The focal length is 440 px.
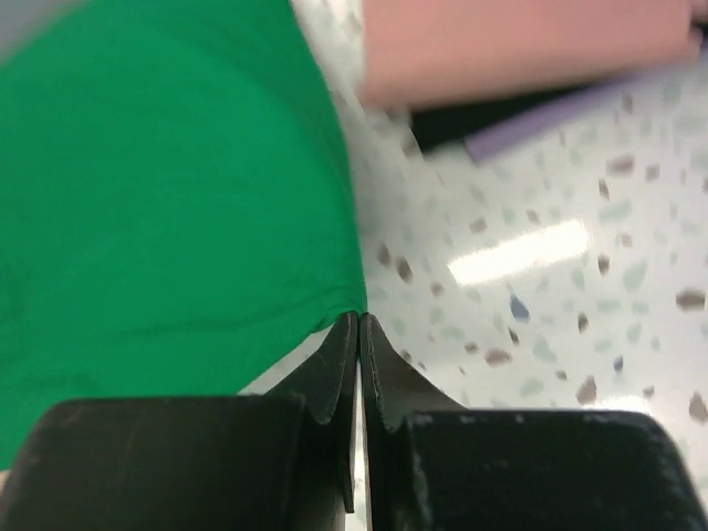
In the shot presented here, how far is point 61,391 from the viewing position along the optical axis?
0.283 metres

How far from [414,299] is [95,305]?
0.252m

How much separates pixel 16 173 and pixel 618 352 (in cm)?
44.1

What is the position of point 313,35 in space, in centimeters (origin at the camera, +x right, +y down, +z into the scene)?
(-5.3, -25.3, 46.2)

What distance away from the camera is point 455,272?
0.393 metres

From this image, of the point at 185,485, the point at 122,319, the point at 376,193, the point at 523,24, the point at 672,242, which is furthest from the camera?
the point at 376,193

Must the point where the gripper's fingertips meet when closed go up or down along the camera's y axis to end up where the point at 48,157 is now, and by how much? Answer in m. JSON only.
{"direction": "up", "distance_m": 0.087}

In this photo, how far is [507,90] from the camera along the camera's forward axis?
32.6 cm

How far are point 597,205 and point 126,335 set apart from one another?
369 mm

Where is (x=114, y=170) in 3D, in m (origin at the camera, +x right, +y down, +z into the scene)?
(-0.153, -0.062, 0.265)

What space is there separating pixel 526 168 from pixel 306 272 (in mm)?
235

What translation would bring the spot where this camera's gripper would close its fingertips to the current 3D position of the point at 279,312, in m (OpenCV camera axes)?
(-0.048, 0.006, 0.109)

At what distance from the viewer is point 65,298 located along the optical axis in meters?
0.273

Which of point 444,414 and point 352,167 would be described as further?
point 352,167

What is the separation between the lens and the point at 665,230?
34.4 cm

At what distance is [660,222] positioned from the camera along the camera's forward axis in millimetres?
345

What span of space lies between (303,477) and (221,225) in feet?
0.800

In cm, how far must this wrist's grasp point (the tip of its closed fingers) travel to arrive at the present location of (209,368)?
15.5

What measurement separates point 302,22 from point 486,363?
0.401 m

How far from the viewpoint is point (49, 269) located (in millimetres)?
271

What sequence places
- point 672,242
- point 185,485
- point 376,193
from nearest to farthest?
point 185,485 → point 672,242 → point 376,193

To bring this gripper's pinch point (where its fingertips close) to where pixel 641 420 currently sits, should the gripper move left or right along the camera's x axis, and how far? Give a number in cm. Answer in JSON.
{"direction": "right", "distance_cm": 2.2}

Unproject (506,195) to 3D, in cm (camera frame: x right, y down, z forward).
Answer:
(12.7, -6.8, 38.5)

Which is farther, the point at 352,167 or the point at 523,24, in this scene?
the point at 352,167

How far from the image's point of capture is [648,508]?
0.095ft

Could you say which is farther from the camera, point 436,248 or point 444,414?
point 436,248

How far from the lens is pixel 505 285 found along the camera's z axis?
0.378m
